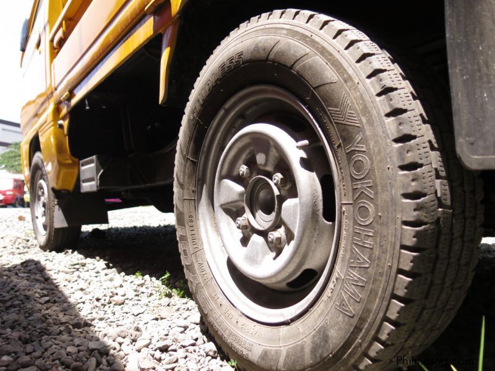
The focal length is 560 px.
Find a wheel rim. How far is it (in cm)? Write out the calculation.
Position in the image: (268, 206)
Opposite edges: (262, 85), (275, 321)
Size in the image = sqrt((275 - 262)^2 + (321 - 85)^2) = 236 px
Actual size ≈ 34.1 cm
Depth = focal length * actual size / size in the image = 560 * 34.1 / 236 = 80.9 cm
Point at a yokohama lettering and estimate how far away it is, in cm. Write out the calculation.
Position in the image: (359, 229)
Opposite edges: (352, 316), (361, 134)
Size in the image = sqrt((361 - 352)^2 + (316 - 134)^2) = 182 px
Actual size ≈ 22.5 cm
Depth = focal length * actual size / size in the image = 560 * 22.5 / 182 = 69.2 cm
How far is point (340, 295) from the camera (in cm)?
70.8
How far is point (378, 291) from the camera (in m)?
0.679
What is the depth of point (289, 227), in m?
0.777
